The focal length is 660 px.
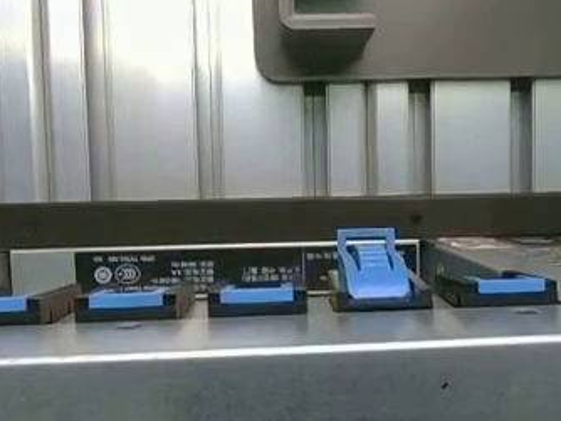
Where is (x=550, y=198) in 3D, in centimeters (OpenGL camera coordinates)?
(9.9, 0.4, -23.5)

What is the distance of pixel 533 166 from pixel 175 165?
137mm

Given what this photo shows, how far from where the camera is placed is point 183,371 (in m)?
0.08

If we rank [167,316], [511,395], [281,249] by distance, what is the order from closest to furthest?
[511,395] < [167,316] < [281,249]

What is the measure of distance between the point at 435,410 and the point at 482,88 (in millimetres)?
192

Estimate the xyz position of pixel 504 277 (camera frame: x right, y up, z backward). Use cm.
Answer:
(4.1, -1.2, -11.7)

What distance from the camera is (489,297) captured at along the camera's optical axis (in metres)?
0.10

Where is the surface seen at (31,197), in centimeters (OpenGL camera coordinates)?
(-9.1, 0.5, -25.2)

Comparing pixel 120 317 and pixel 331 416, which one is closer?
pixel 331 416

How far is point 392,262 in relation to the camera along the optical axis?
11.9cm

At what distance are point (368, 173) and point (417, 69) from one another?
1.70 inches

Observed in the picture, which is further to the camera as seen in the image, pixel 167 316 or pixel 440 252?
pixel 440 252

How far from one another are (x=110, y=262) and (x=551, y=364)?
0.18 metres

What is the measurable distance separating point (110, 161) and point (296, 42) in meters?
0.08

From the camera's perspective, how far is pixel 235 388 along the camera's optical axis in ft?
0.27

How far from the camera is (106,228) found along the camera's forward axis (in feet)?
0.78

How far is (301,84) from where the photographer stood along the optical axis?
0.824 ft

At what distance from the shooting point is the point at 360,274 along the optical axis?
4.56 inches

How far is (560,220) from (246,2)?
0.14 meters

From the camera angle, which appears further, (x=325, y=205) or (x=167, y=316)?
(x=325, y=205)

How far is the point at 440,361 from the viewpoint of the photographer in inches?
3.27

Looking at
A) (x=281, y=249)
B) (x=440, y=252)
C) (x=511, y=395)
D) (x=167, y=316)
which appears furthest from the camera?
(x=281, y=249)

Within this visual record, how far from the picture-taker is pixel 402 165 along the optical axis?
25.1 cm
